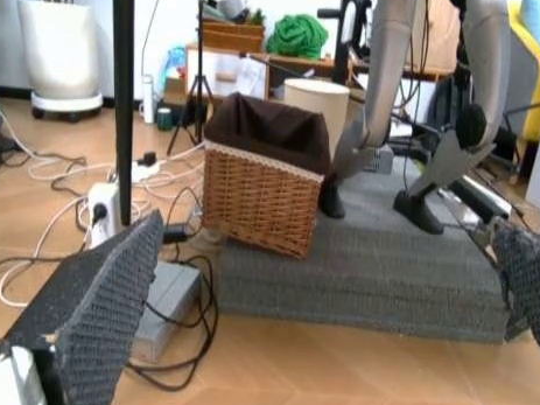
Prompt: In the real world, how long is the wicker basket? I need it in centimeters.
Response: 28.4

